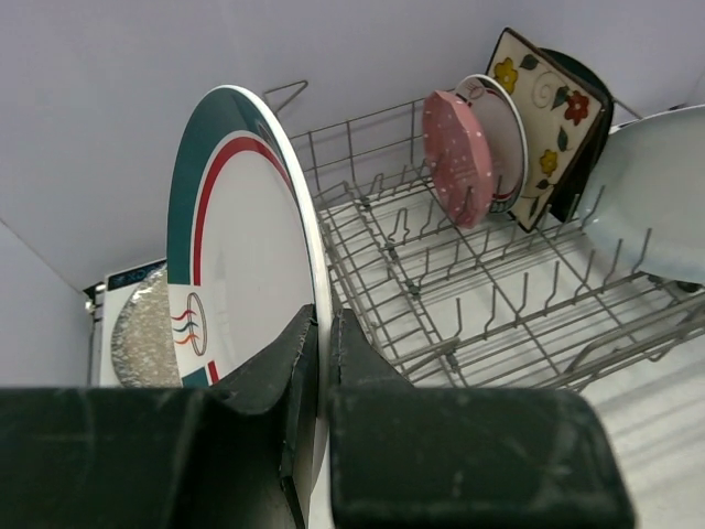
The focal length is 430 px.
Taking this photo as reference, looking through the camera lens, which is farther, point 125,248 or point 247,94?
point 125,248

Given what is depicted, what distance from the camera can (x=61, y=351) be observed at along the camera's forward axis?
0.620 m

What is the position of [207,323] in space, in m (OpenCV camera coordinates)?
(-0.080, 0.032, 0.252)

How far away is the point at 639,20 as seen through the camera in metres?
0.677

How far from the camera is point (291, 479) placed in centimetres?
7.5

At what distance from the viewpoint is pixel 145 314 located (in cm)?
66.5

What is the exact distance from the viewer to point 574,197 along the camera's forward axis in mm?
576

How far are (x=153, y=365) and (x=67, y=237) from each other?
24.1 cm

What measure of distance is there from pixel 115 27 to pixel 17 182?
0.827 feet

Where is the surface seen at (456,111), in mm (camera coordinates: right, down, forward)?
(139, -193, 531)

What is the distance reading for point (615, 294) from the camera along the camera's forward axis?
0.598 meters

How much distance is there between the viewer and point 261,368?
90 mm

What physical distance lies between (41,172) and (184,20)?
0.919ft

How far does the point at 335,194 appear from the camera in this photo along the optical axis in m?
0.748

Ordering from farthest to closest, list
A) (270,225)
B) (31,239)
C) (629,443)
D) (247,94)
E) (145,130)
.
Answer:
(31,239) → (145,130) → (629,443) → (270,225) → (247,94)

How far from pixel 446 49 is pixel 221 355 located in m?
0.564

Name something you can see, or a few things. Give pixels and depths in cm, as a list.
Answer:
- teal-rimmed white plate (237, 254): 22.7 cm
- pink scalloped plate (457, 154): 57.1 cm
